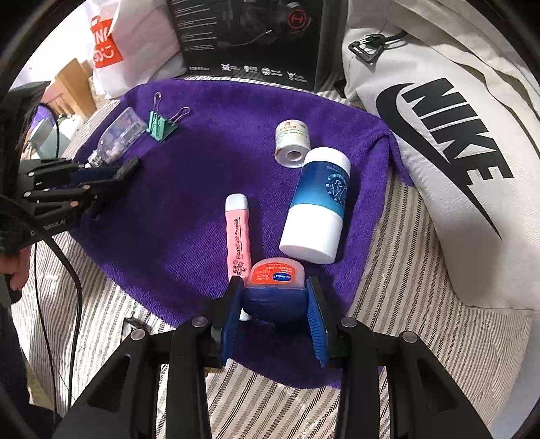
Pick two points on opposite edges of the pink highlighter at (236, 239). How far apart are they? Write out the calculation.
Physical span: about 1.5 cm
Edge pixels: (227, 240), (249, 238)
Span in pixels = sqrt((249 - 227)^2 + (240 - 238)^2) = 22 px
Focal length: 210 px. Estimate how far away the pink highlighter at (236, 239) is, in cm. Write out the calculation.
Distance = focal length * physical span / span in pixels = 210 * 1.5 / 22 = 14.3 cm
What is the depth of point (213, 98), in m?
0.19
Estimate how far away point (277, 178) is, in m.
0.17
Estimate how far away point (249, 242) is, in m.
0.14
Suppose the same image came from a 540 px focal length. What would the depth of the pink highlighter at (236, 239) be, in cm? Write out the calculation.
Distance = focal length * physical span / span in pixels = 540 * 1.5 / 22 = 36.8 cm
